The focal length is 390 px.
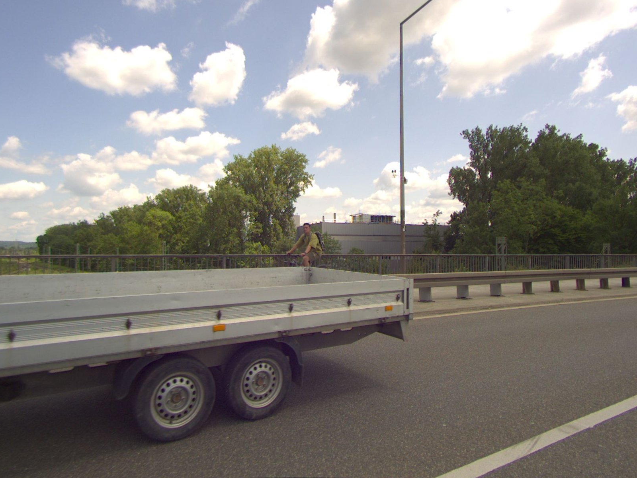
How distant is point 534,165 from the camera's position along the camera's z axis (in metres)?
70.4

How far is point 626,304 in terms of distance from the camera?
10118 millimetres

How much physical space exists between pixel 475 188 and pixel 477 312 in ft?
248

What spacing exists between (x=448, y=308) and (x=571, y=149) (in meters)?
81.1

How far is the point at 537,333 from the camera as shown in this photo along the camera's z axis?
6.53 m

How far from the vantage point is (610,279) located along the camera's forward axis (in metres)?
15.5

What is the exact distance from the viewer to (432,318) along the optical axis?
15.2 feet

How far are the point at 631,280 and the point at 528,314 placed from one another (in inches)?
404

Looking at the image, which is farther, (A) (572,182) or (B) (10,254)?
(A) (572,182)

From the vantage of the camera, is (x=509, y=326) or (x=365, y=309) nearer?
(x=365, y=309)

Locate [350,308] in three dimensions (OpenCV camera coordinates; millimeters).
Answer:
(290, 613, 3611)

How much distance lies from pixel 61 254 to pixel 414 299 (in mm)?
6939

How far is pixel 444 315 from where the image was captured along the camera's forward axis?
4.47m

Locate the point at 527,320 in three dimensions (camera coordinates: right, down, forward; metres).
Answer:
(3.94, 1.49, 7.61)

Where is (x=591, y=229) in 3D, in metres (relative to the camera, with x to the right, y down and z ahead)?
(36.08, -1.20, 53.92)

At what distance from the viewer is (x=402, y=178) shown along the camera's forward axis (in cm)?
1315

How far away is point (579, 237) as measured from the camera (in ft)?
183

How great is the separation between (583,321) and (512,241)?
49909 millimetres

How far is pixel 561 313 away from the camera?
8452mm

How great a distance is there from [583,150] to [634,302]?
73.6 meters

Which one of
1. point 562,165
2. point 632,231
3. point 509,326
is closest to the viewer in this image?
point 509,326

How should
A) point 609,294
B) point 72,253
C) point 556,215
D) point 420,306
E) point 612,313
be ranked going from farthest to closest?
point 556,215
point 609,294
point 612,313
point 72,253
point 420,306

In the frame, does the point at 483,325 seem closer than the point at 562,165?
Yes
